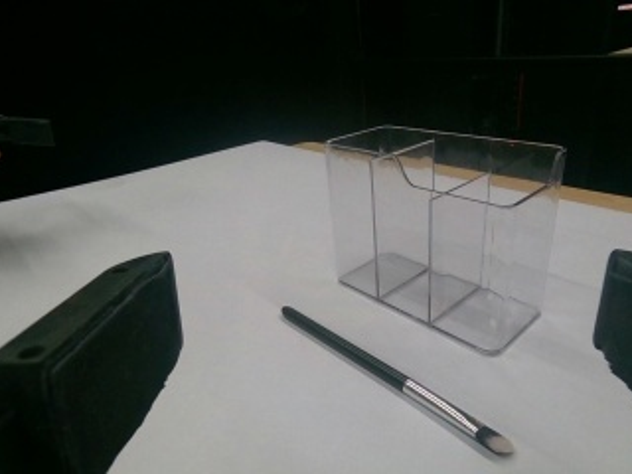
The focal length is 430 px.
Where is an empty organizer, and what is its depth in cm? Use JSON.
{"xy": [443, 232], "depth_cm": 22.1}
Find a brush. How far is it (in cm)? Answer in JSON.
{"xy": [384, 372], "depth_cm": 21.8}
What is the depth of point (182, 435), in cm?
19.6
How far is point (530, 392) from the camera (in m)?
0.21
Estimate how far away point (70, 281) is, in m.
0.34
